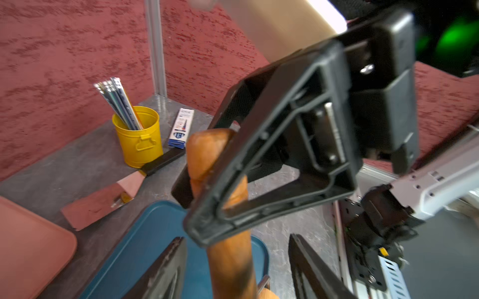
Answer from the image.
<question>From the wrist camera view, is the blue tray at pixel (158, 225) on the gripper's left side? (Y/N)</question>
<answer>Y</answer>
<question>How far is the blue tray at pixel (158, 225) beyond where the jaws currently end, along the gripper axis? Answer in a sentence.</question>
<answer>Ignoring sideways offset, the blue tray at pixel (158, 225) is ahead of the fingertips along the gripper's axis by 0.173m.</answer>
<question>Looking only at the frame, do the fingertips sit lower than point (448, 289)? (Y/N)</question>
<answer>N.</answer>
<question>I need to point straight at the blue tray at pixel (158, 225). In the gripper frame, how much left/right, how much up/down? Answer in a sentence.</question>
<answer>To line the gripper up with the blue tray at pixel (158, 225) in its own frame, it should move 0.159m to the left and 0.195m down.</answer>
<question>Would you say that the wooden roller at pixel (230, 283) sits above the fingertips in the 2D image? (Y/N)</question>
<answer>N.</answer>
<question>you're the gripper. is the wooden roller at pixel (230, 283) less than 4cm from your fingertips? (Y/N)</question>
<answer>Y</answer>
